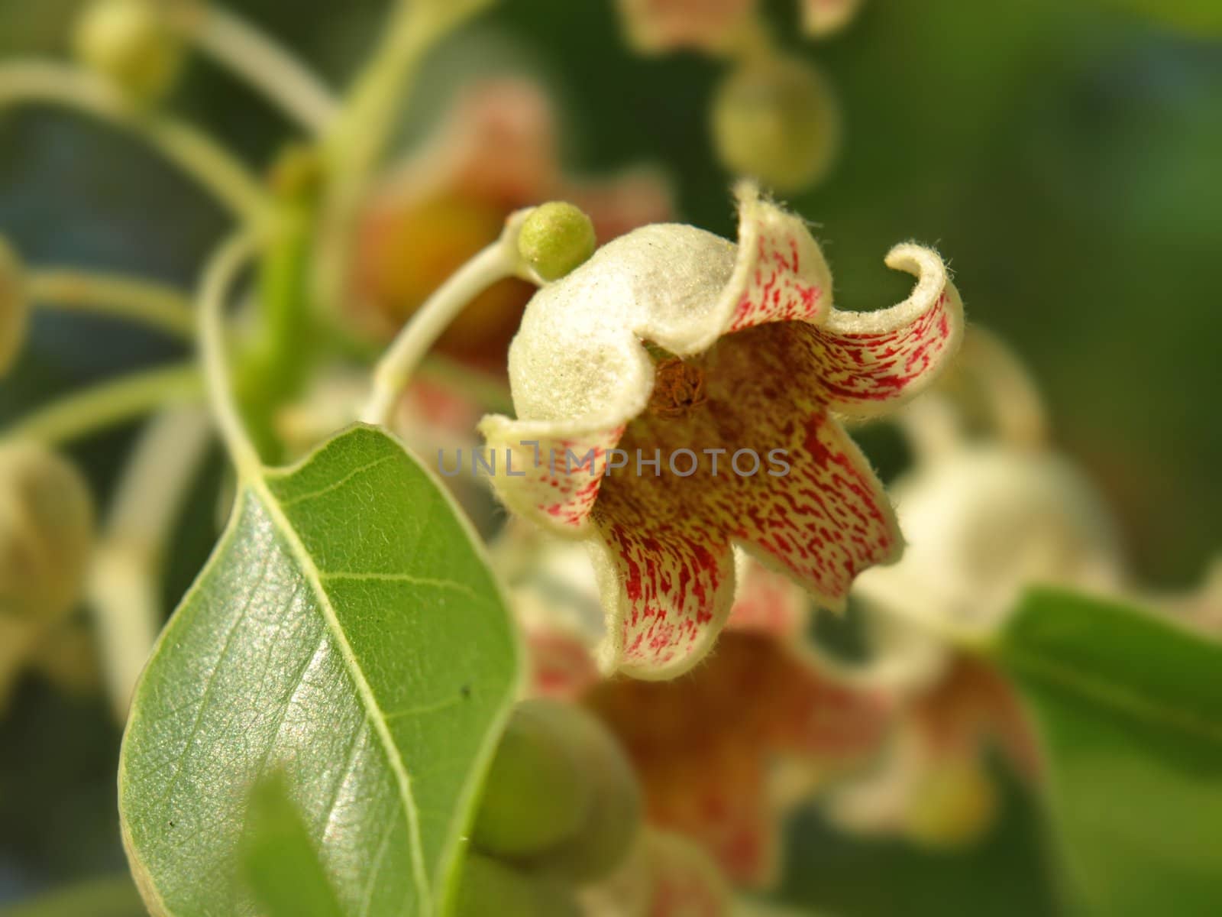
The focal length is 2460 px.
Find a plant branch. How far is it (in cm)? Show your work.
Location: (214, 348)
Edges: (221, 244), (241, 474)
Apparent span = √((241 − 221)² + (474 − 244)²) = 231 px
Real span ≈ 1.0 cm
Distance = focal length × real span ÷ apparent span = 2460 × 1.0 ÷ 231 = 10.6 cm
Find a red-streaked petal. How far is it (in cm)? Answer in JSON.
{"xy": [820, 511], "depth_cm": 10.1}
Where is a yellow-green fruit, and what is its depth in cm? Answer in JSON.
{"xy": [602, 808], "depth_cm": 10.0}
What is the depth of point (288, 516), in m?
0.094
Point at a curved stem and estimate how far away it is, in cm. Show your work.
Location: (140, 543)
Edges: (116, 717), (175, 409)
Apparent span = √((175 − 116)² + (717 − 409)²) = 314 px
Real span ≈ 1.7 cm
Distance = focal length × real span ÷ apparent span = 2460 × 1.7 ÷ 314 = 13.3 cm
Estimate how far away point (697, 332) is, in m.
0.092
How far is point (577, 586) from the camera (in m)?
0.126
